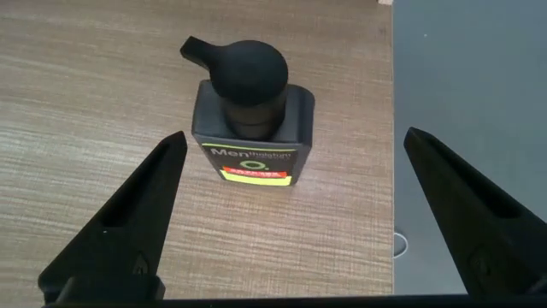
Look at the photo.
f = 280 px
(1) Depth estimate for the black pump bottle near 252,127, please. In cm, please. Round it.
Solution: 13 centimeters.
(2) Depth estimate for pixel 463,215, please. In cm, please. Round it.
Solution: 8 centimeters.
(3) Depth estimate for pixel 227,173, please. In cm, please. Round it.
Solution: 20 centimeters.
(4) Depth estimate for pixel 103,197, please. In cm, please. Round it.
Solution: 23 centimeters.
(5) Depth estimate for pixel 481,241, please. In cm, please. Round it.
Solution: 7 centimeters.
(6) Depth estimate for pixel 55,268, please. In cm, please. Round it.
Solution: 6 centimeters.
